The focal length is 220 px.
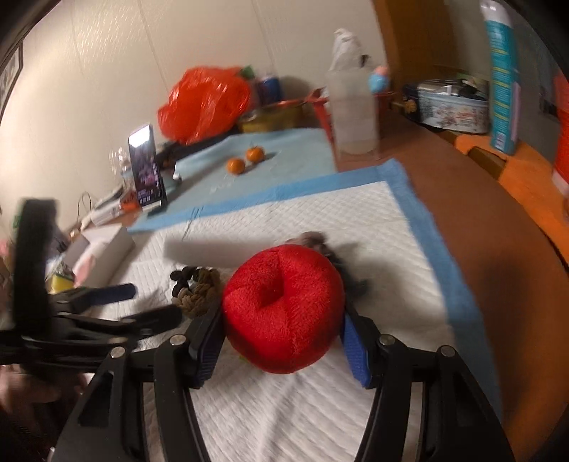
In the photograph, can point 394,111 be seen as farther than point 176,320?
Yes

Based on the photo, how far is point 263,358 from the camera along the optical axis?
8.5cm

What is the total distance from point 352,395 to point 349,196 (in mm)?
214

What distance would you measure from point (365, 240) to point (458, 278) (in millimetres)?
97

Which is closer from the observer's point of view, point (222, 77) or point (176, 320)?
point (176, 320)

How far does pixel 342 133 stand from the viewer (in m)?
0.311

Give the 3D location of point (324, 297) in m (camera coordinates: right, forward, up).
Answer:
(0.019, 0.094, -0.025)

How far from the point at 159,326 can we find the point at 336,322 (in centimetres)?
11.2

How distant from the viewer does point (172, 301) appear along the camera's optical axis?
19.9 cm

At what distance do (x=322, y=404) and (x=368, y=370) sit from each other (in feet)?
0.255

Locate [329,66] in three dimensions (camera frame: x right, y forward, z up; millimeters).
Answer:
(156, 542, 573)

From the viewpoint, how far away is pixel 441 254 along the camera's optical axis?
0.158m

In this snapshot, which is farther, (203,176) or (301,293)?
(203,176)

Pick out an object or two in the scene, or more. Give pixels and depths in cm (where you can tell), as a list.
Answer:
- knotted tan rope toy [199, 293]
- red plush apple [285, 313]: 9.0 cm
- orange plastic bag [203, 103]: 45.1 cm

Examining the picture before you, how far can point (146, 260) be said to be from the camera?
0.270 meters

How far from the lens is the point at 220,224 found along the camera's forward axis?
0.281 meters

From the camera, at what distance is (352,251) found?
0.637ft

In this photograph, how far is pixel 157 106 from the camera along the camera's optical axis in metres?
0.622
